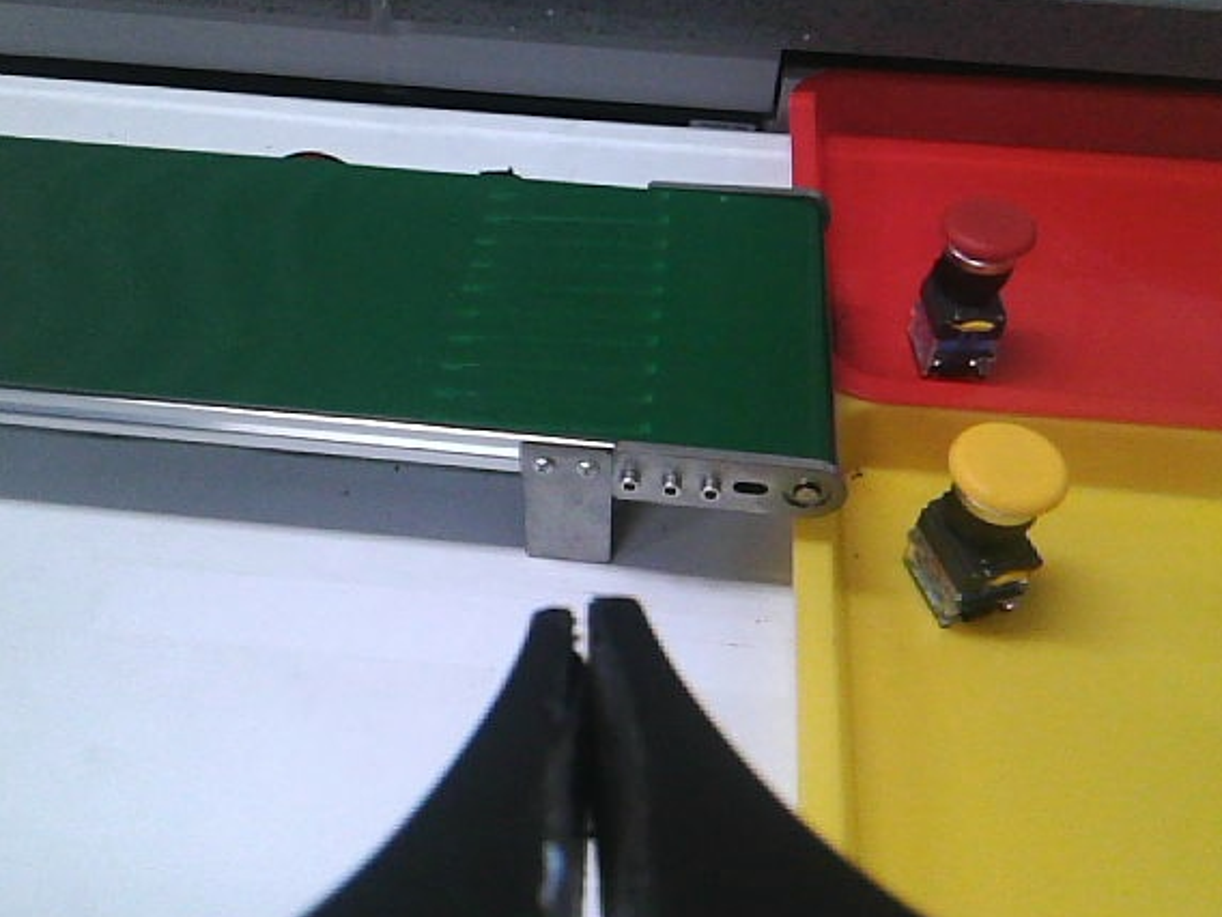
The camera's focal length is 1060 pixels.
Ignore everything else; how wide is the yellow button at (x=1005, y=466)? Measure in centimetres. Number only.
3.5
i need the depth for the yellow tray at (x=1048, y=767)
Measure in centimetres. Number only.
35.8
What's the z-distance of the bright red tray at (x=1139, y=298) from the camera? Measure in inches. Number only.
20.3
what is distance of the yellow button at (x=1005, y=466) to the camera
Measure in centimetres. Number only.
35.0
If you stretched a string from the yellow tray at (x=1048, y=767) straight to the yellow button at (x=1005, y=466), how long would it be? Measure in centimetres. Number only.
10.3
